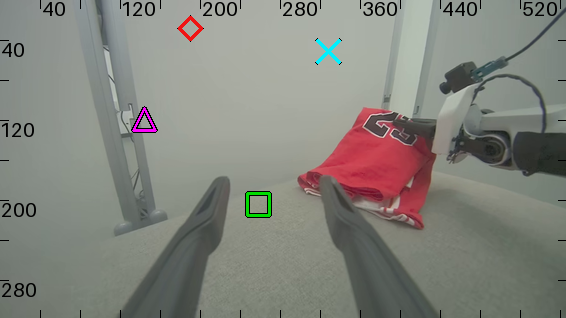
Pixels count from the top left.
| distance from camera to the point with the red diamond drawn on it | 50 cm |
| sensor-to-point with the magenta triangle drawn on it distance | 48 cm |
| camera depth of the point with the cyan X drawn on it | 76 cm |
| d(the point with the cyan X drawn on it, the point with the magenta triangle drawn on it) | 60 cm |
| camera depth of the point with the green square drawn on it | 37 cm |
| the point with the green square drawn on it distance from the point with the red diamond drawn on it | 42 cm |
